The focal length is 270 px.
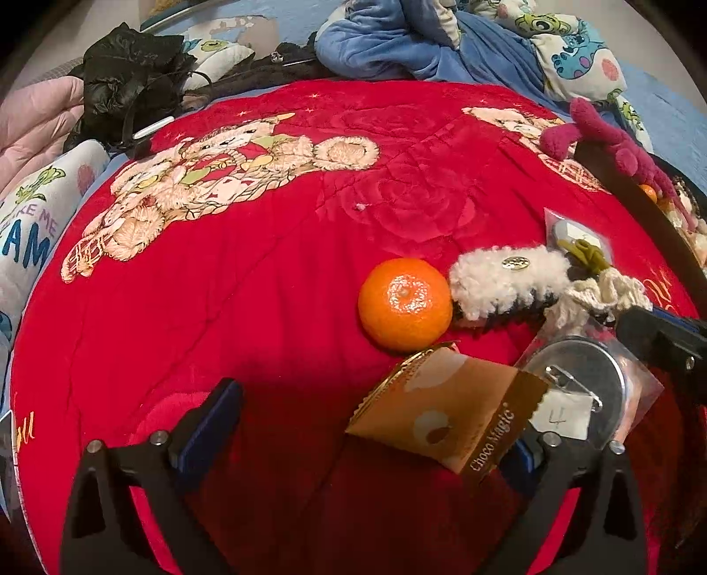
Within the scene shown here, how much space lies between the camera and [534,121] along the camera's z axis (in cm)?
33.4

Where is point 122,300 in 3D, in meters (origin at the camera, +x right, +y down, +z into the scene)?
(-0.147, -0.001, 0.125)

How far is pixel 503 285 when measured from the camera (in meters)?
0.096

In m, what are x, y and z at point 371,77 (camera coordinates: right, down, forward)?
(0.044, -0.575, 0.513)

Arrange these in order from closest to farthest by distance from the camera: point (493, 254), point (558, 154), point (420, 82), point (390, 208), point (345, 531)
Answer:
point (345, 531) < point (493, 254) < point (390, 208) < point (558, 154) < point (420, 82)

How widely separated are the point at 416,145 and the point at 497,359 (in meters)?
0.228

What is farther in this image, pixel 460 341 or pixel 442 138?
pixel 442 138

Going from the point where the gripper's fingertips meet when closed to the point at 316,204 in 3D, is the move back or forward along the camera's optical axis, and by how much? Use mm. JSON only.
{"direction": "forward", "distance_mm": 39}

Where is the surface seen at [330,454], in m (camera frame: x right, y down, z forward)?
(-0.009, 0.056, 0.088)

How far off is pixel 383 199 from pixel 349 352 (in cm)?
11.3

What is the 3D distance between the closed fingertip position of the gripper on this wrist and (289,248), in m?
0.075

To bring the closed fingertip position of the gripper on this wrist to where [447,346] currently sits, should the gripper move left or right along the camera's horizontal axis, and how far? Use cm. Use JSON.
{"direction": "right", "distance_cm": 4.0}

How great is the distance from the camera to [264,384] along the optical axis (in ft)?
0.338

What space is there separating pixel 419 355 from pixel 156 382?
11.9cm

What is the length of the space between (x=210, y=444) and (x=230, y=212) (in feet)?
0.496

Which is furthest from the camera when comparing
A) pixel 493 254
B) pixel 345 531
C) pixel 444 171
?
pixel 444 171

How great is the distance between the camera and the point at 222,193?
0.186 meters

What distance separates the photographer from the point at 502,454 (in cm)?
6.4

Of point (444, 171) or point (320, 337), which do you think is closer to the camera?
point (320, 337)

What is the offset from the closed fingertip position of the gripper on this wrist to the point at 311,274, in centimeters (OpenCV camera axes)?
(-2.1, -4.9, 0.4)

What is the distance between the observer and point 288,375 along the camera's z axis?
10.5 cm

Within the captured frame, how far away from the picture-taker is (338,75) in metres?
0.561

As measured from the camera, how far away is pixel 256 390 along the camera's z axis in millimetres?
101

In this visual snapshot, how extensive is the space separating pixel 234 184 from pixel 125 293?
124 millimetres

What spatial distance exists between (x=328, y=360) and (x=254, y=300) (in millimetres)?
49

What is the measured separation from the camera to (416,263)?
4.11 inches

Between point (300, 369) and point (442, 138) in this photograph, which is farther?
point (442, 138)
